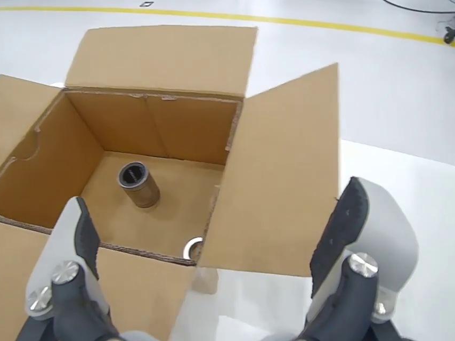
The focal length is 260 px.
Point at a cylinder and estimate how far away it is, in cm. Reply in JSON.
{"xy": [140, 184], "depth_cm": 39.9}
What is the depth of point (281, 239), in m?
0.202
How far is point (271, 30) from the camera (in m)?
1.909
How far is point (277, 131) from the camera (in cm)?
27.1
